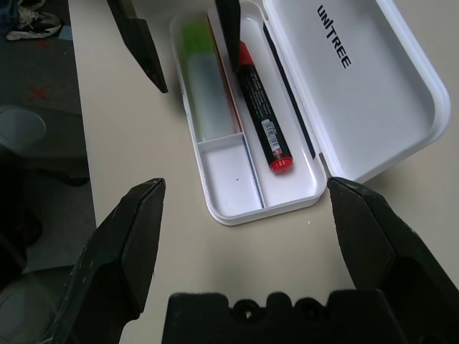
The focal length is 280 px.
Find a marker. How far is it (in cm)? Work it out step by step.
Position in the image: (277, 154)
Edges: (250, 111), (269, 104)
Apparent size = sqrt((269 - 250)^2 + (111 - 104)^2) = 20 px
True size: about 1.6 cm
Depth = focal length * true size / apparent size = 280 * 1.6 / 20 = 22.4 cm
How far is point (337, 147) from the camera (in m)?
0.198
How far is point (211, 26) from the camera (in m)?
0.259
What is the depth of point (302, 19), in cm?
21.9
